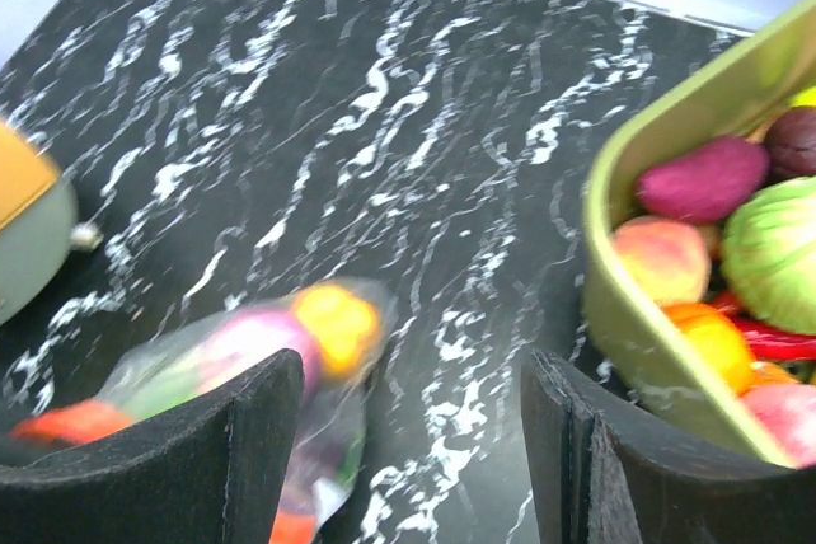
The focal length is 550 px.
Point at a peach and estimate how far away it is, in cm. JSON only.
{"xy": [659, 245], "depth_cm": 35.3}
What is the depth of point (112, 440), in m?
0.085
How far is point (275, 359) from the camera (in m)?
0.133
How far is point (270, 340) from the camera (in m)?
0.316
